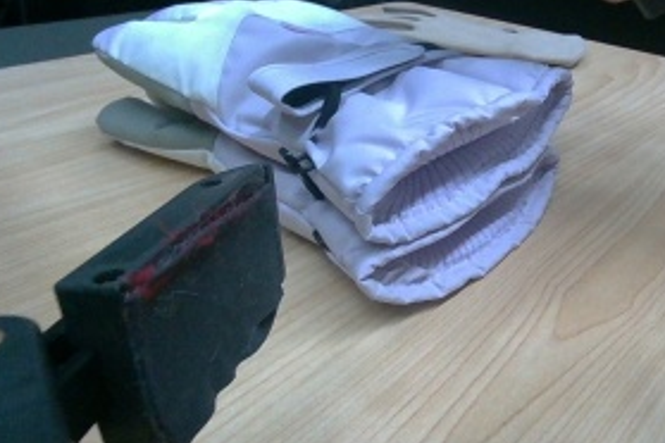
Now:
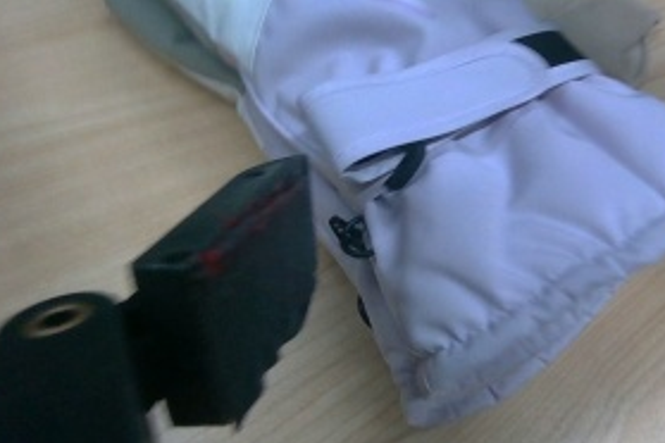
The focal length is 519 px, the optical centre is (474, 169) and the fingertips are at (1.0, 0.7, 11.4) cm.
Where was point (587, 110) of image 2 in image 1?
[457, 67]
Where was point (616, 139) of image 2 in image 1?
[478, 74]
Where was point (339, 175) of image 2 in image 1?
[279, 107]
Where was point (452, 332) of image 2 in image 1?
[372, 171]
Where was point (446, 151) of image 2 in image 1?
[357, 93]
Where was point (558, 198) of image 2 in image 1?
[441, 99]
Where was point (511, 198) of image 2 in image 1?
[408, 108]
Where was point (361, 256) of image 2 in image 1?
[303, 171]
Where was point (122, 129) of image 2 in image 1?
[115, 200]
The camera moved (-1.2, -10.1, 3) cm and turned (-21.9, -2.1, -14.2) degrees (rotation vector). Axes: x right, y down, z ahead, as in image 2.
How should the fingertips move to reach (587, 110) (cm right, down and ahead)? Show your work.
In image 1: (457, 67)
Lens distortion: small
With the camera's turn undone = (457, 67) rotated by (21.9, 2.1, 14.2) degrees = (532, -165)
Disparity in y = -165 - 110 = -275 px
Pixels from centre = -165 - 169 = -334 px
Depth = (focal length · move down - pixels from centre · move ahead) / disparity = (519 · (-10.1) - (-334) · 3) / (-275) = (-5241.9 - (-1002)) / (-275) = -4239.9 / (-275) = 15.4 cm
Right of the camera = (x - centre x) · depth / focal length = (587 - 474) · 15.4 / 519 = 3.4 cm
Down from the camera = (y - centre y) · depth / focal length = (110 - 169) · 15.4 / 519 = -1.8 cm
From the fingertips = (right, down, depth) - fingertips = (3.4, -1.8, 15.4) - (1.0, 0.7, 11.4) = (2.4, -2.5, 4.0) cm
Would closing now pinch that exact spot? no
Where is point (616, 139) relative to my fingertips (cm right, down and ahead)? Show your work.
In image 1: (478, 74)
Lens distortion: small
With the camera's turn undone = (478, 74) rotated by (21.9, 2.1, 14.2) degrees = (554, -149)
Disparity in y = -149 - 139 = -288 px
Pixels from centre = -149 - 169 = -318 px
Depth = (focal length · move down - pixels from centre · move ahead) / disparity = (519 · (-10.1) - (-318) · 3) / (-288) = (-5241.9 - (-954)) / (-288) = -4287.9 / (-288) = 14.9 cm
Right of the camera = (x - centre x) · depth / focal length = (616 - 474) · 14.9 / 519 = 4.1 cm
Down from the camera = (y - centre y) · depth / focal length = (139 - 169) · 14.9 / 519 = -0.9 cm
From the fingertips = (right, down, depth) - fingertips = (4.1, -0.9, 14.9) - (1.0, 0.7, 11.4) = (3.1, -1.6, 3.5) cm
Would closing now pinch that exact spot? no
